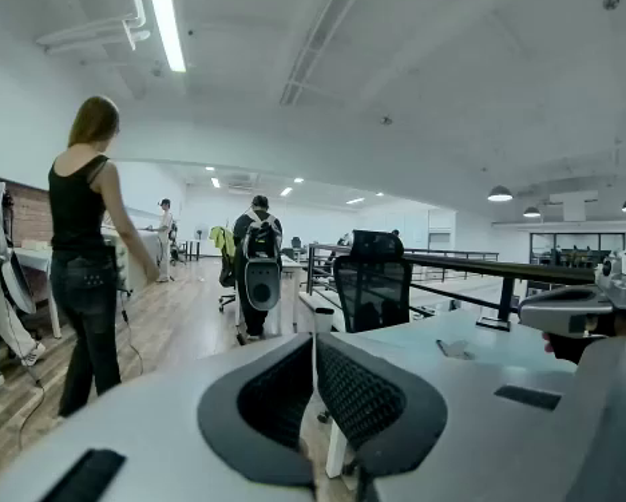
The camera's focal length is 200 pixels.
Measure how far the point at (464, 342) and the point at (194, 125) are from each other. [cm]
372 cm.
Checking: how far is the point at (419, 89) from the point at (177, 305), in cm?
472 cm.
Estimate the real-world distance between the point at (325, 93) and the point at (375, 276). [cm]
289 cm.
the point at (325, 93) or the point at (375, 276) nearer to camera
The point at (375, 276).
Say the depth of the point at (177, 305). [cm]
261 cm.
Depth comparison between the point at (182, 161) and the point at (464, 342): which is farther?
The point at (182, 161).
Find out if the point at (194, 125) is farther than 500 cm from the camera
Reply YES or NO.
NO.
